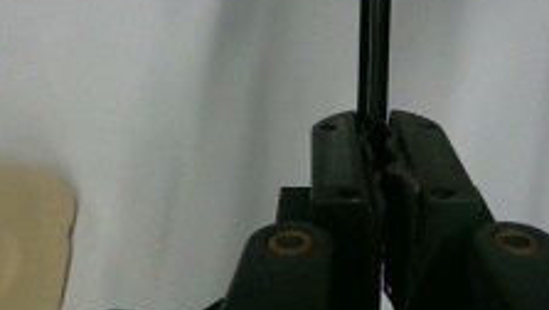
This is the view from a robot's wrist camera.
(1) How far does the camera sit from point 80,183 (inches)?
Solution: Point 80,183 sits about 10.9 in away.
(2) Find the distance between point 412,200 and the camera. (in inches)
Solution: 3.2 in from the camera.
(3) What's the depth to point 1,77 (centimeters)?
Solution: It's roughly 29.4 cm from the lens.
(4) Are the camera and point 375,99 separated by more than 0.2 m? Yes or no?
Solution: no
